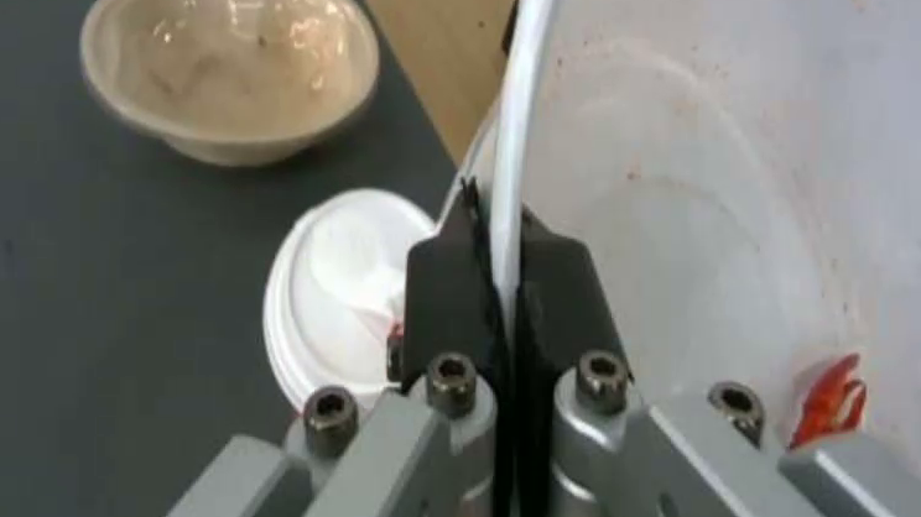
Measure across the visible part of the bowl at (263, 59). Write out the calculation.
True size ~ 21.5 cm
Edge pixels: (82, 59), (378, 59)
Apparent size = 378 - 82 = 296 px
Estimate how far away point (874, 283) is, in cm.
21.5
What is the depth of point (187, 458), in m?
0.399
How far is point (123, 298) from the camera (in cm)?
43.4
